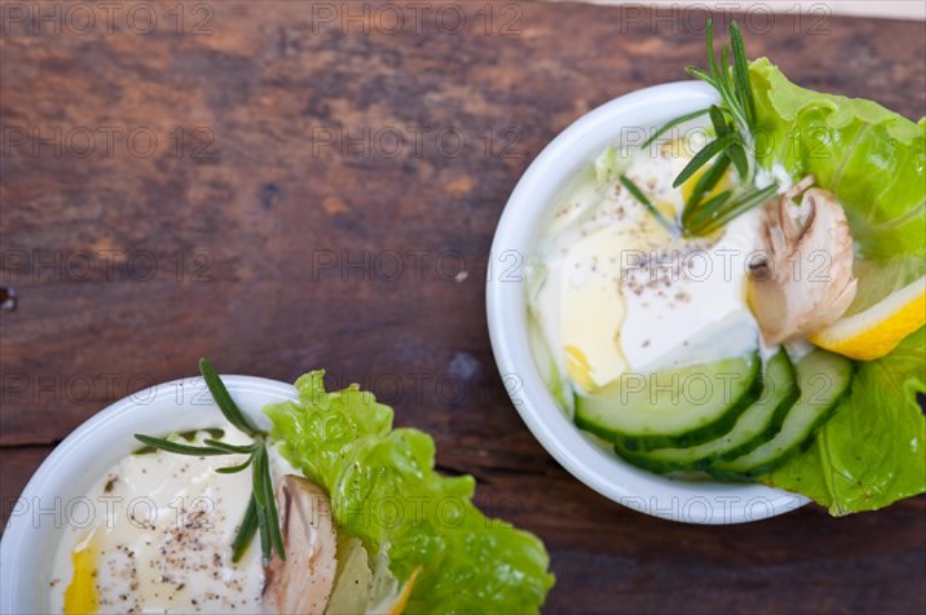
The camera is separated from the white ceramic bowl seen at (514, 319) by 12.7 inches.
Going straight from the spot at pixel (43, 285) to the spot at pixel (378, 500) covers 4.0 inches.
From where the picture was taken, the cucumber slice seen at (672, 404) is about 12.4 inches away.
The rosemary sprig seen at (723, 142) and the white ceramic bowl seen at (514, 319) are 2.3 inches apart.
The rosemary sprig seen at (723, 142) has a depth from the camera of 12.2 inches.
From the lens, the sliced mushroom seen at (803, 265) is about 12.4 inches away.
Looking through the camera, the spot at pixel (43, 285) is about 13.8 inches away.
